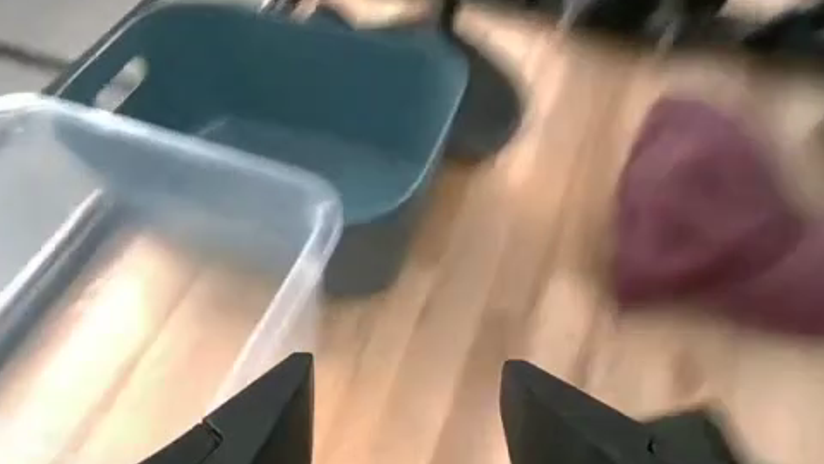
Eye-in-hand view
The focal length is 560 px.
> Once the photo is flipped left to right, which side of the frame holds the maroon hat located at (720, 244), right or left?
left
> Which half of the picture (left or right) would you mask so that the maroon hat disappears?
right
